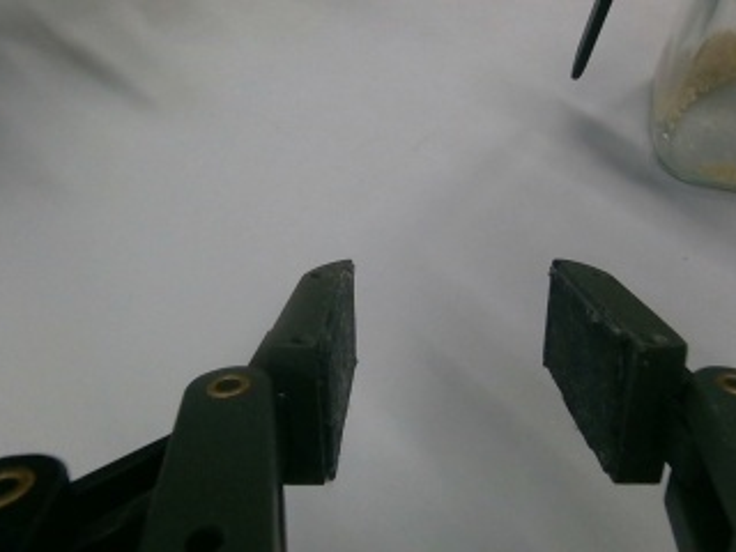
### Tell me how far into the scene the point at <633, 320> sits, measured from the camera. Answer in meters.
0.072 meters.

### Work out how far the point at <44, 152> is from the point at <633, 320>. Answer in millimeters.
255 millimeters.

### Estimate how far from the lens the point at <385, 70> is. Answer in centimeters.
22.9 centimeters.

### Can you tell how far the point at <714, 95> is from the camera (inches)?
7.4 inches.

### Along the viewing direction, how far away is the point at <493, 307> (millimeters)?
159 millimeters.

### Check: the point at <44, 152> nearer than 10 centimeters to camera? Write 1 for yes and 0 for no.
0

